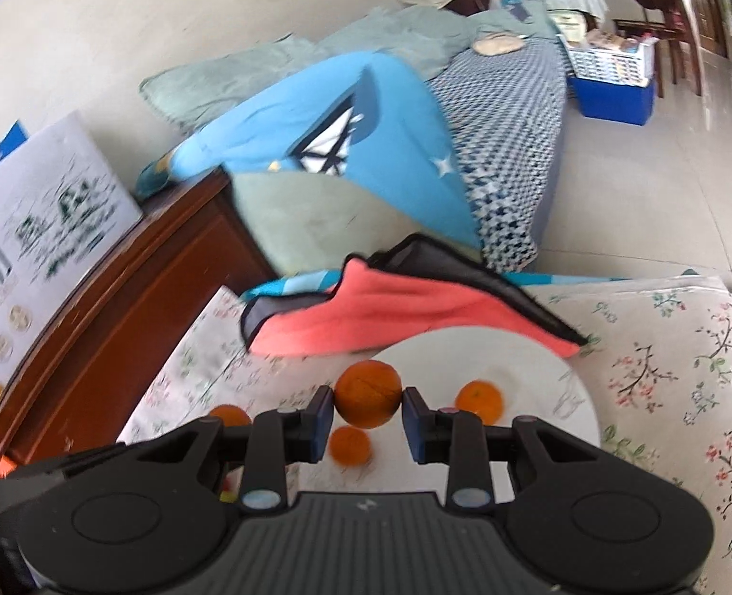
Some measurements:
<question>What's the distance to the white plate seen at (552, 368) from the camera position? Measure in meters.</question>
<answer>0.221 m</answer>
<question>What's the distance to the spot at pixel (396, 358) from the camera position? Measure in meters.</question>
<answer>0.292 m</answer>
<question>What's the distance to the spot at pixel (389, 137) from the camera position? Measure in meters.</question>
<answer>0.299 m</answer>
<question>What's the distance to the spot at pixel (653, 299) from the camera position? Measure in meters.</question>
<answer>0.230 m</answer>
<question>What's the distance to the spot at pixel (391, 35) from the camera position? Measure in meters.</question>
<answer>1.007 m</answer>
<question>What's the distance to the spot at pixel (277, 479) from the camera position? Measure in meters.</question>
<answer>0.062 m</answer>
